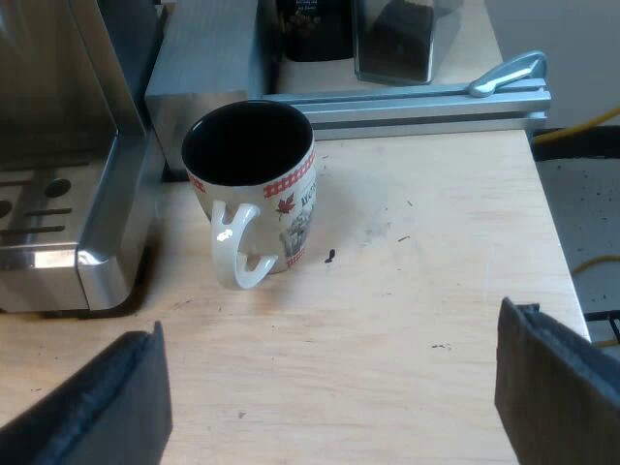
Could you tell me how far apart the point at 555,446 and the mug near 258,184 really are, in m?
0.270m.

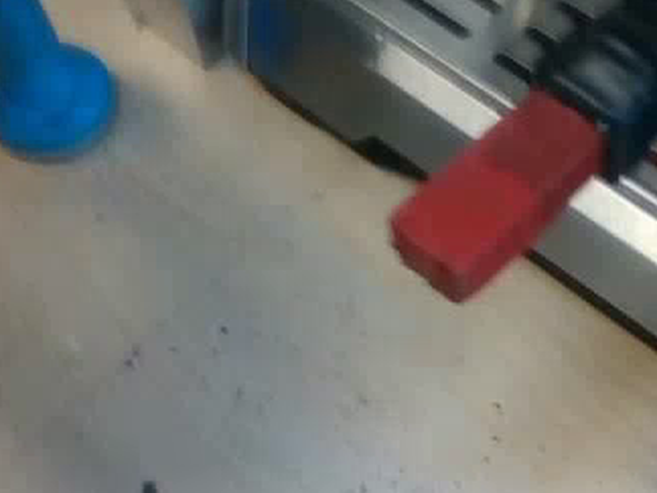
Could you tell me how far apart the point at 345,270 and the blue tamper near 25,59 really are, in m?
0.137m.

